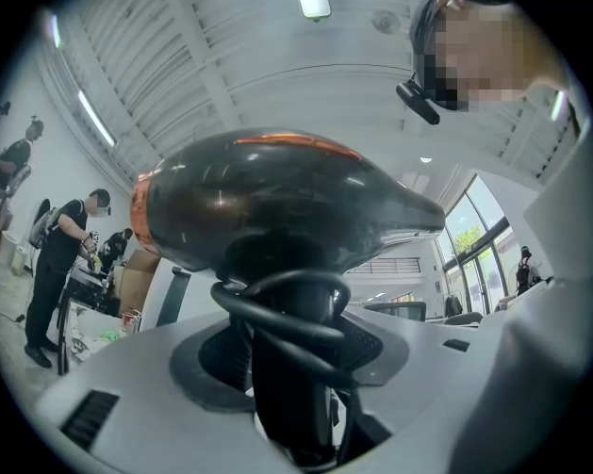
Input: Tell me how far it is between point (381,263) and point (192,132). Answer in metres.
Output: approx 7.85 metres
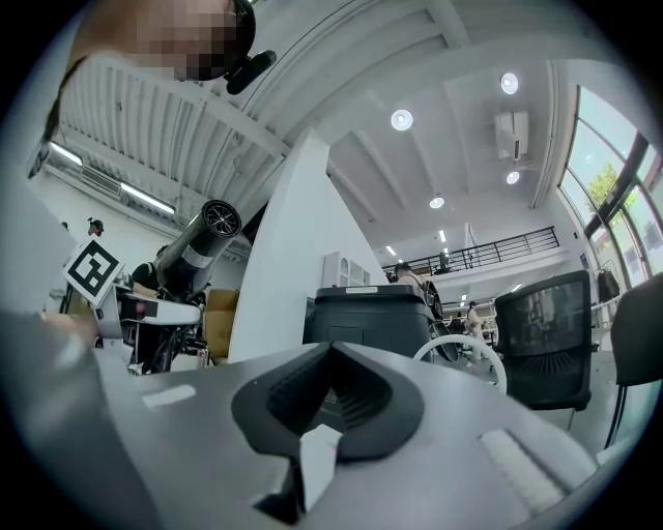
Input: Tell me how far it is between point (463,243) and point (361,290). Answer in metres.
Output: approx 9.01 metres
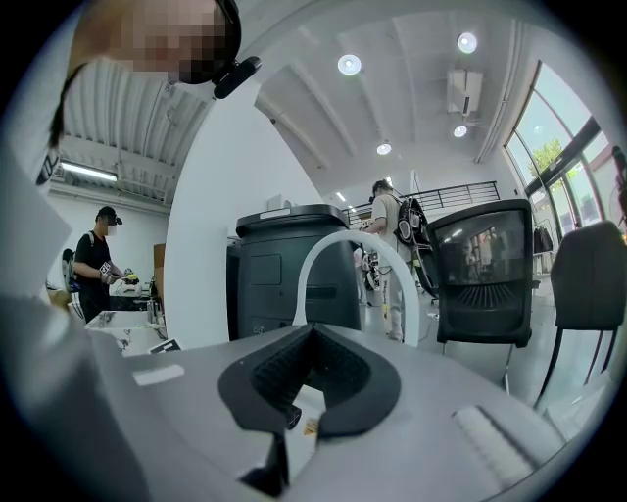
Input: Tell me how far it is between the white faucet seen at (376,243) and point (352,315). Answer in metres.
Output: approx 0.43 metres
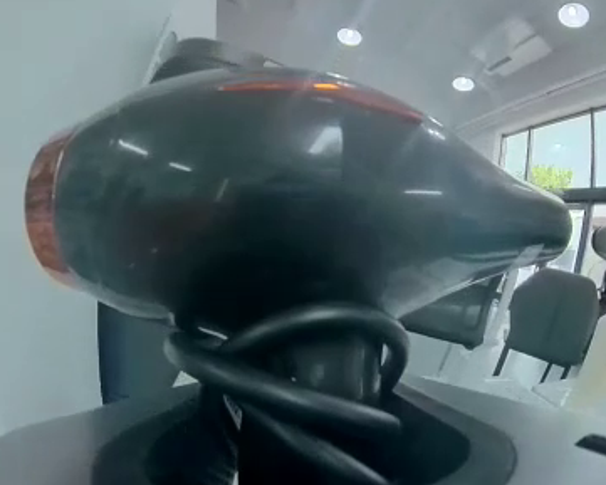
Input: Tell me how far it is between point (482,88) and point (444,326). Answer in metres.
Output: approx 6.94 metres
